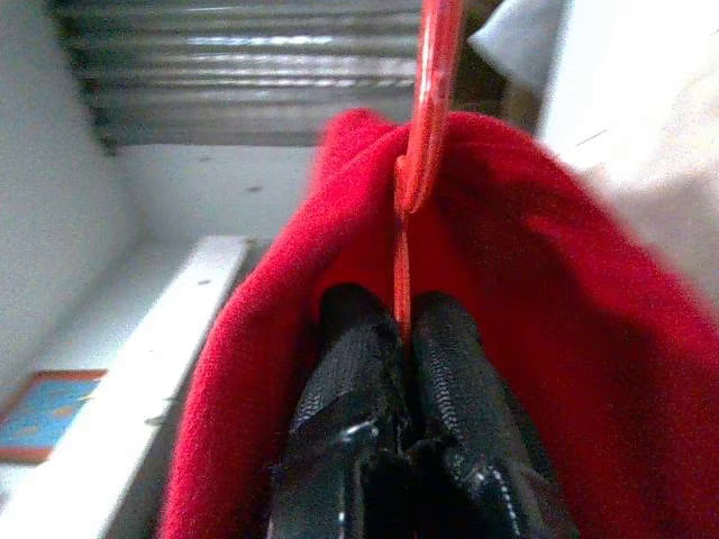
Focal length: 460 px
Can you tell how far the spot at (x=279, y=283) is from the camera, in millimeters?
80 millimeters
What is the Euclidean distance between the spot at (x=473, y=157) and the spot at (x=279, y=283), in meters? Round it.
0.06 meters
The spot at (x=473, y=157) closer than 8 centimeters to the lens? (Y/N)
N
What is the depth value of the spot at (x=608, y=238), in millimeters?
104 millimeters
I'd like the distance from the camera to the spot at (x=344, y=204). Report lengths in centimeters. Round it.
9 centimeters
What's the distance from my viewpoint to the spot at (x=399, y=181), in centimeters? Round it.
10 centimeters
